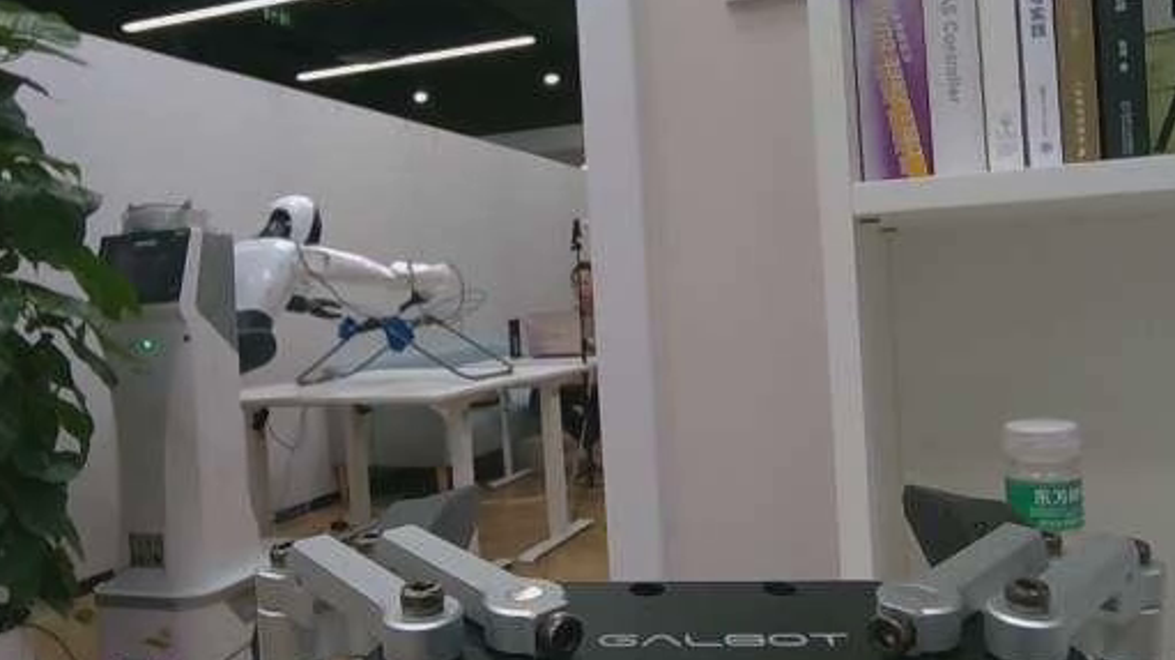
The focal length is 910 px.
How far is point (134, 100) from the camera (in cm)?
378.6
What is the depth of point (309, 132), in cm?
455.9
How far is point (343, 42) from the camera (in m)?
7.252
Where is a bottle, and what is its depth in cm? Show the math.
Position in the image: (1045, 479)
Opposite edges: (1005, 479), (1081, 479)
Size in the image = 1081 - 1005 = 76 px
Physical size ≈ 3.9 cm
Distance = focal length · physical size / size in the image = 910 · 3.9 / 76 = 46.7 cm
